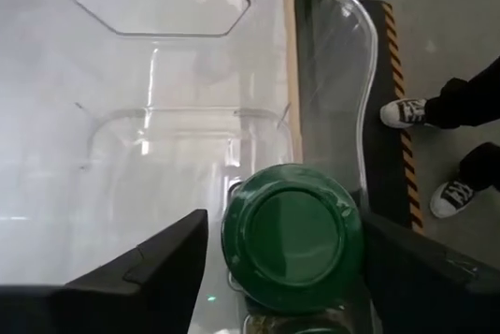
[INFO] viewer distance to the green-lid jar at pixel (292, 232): 9.1 cm.
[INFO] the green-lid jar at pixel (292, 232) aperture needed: 4.4 cm.
